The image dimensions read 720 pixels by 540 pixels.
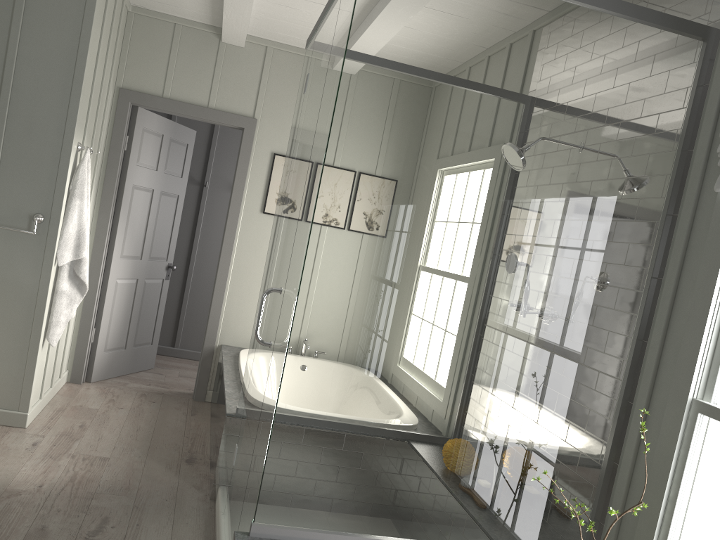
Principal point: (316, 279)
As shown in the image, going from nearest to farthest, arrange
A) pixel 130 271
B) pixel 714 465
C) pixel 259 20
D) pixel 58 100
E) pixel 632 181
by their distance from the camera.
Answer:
1. pixel 714 465
2. pixel 632 181
3. pixel 58 100
4. pixel 259 20
5. pixel 130 271

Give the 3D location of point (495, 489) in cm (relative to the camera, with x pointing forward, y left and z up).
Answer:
(211, -61, -71)

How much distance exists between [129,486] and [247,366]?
0.89 meters

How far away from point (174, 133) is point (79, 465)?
279 centimetres

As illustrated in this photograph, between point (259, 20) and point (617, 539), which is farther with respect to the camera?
point (259, 20)

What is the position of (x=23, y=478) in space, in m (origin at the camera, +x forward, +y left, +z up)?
(3.02, 1.43, -0.97)

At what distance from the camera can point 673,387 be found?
1.93m

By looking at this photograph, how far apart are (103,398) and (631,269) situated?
141 inches

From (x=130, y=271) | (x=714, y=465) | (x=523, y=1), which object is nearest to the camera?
(x=714, y=465)

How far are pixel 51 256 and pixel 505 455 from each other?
2695mm

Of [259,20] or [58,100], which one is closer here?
[58,100]

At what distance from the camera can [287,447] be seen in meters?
1.97

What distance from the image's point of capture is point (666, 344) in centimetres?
202

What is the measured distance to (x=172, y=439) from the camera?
12.8 ft

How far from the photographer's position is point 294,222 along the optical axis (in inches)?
90.2

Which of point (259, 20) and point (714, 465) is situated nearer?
point (714, 465)

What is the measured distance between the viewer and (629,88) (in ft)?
6.69

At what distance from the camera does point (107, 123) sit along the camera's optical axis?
446 centimetres

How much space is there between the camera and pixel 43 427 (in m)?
3.70

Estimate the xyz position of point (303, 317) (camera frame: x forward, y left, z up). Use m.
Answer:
(1.94, 0.04, -0.12)

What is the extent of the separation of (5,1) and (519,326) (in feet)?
10.4

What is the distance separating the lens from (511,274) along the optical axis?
80.3 inches

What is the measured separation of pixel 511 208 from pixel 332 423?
2.96 ft
